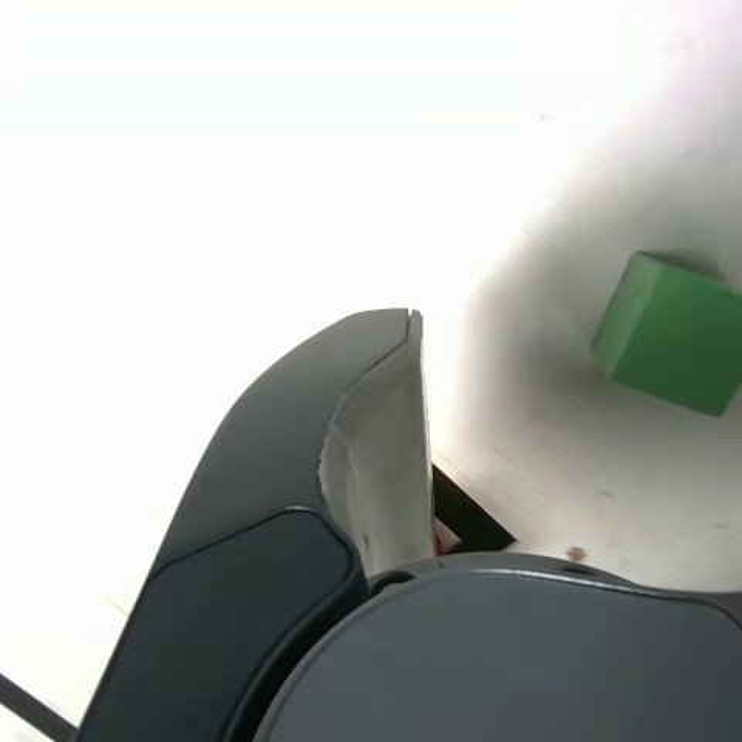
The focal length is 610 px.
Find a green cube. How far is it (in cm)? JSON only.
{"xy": [679, 339], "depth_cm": 19.2}
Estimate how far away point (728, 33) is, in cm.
19.6
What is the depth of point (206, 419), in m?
0.265
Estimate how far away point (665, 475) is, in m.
0.250
